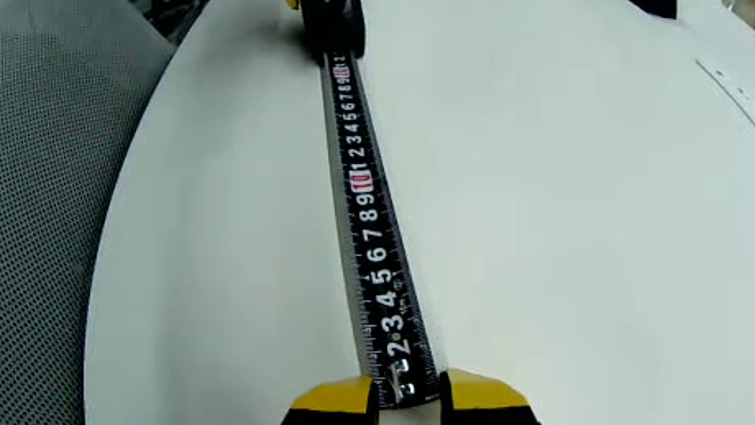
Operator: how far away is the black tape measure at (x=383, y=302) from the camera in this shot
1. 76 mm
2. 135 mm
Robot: 2. 135 mm
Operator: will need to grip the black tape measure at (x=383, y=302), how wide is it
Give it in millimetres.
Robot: 26 mm
